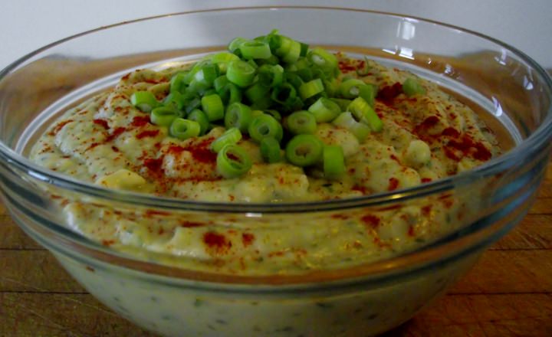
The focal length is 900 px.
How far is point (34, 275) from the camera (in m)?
0.30
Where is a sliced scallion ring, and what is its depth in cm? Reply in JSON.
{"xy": [233, 161], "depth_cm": 24.7}
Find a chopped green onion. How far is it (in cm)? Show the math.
Position in the image: (303, 150)
Opposite edges: (286, 153), (323, 146)
Span in pixels = sqrt((323 - 286)^2 + (153 - 146)^2) = 38 px
Physical span: about 1.1 cm
Depth = focal length * physical span / span in pixels = 900 * 1.1 / 38 = 26.1 cm
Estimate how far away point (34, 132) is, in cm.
31.1
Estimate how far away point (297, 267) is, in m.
0.22
